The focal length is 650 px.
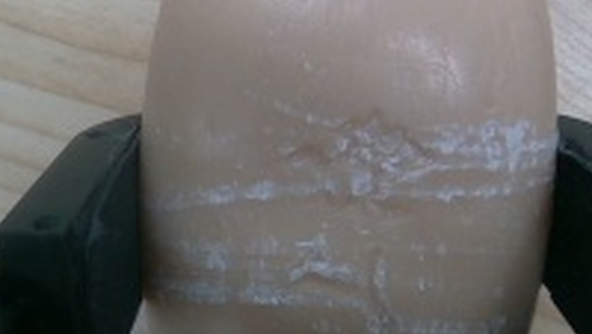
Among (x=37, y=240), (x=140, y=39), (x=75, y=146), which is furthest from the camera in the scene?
(x=140, y=39)

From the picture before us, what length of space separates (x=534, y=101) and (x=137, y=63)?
8.1 centimetres

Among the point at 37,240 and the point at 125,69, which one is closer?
the point at 37,240

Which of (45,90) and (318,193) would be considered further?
(45,90)

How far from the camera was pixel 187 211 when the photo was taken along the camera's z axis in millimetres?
84

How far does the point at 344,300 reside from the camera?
0.264 ft

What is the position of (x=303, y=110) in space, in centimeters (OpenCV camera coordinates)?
(0.1, -0.7, 7.8)

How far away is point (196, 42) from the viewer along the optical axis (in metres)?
0.080

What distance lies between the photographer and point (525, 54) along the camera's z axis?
80mm

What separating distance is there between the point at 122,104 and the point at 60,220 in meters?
0.067

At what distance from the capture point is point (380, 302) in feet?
0.264

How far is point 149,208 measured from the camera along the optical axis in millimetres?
88

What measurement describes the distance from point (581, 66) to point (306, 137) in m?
0.083

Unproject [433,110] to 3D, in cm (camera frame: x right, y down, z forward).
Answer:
(1.7, -0.7, 7.7)

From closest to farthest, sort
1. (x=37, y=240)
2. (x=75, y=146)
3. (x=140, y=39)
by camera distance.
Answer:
1. (x=37, y=240)
2. (x=75, y=146)
3. (x=140, y=39)

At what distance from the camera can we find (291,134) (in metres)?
0.079

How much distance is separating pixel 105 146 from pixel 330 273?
35 millimetres

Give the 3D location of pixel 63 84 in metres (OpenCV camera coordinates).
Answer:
(-0.047, -0.017, 0.131)

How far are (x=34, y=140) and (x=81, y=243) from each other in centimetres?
7.3

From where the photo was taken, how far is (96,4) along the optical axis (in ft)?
0.424

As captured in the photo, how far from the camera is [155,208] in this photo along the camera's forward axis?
87mm

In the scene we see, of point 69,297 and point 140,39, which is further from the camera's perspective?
point 140,39
